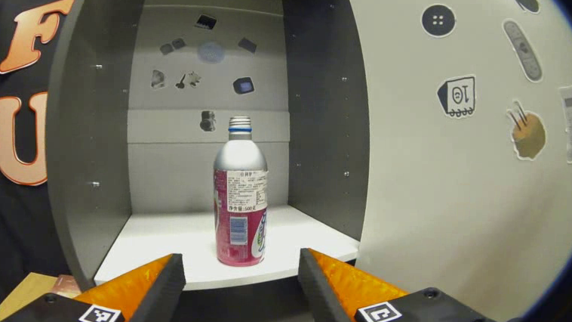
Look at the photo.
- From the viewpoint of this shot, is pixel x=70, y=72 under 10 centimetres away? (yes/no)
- No
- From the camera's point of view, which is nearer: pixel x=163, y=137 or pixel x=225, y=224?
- That would be pixel x=225, y=224.
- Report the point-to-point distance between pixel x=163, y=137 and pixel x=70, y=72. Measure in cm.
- Roughly 31.0 centimetres in a straight line.
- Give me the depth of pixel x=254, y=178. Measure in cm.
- I'd estimate 25.6 centimetres.
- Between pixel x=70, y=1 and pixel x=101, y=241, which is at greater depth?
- It would be pixel x=70, y=1.
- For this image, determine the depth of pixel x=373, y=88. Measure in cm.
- Maybe 29.3 centimetres.
